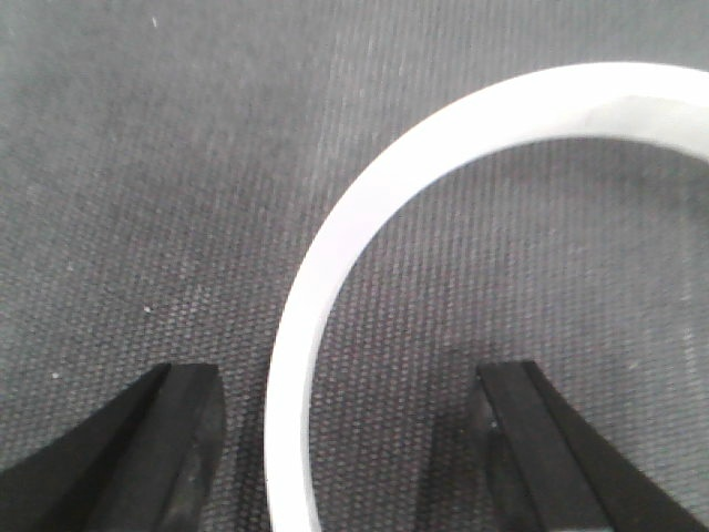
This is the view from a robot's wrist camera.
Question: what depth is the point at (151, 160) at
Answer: Around 6.0 in

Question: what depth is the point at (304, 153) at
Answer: Around 6.0 in

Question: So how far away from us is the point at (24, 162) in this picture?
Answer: Around 6.0 in

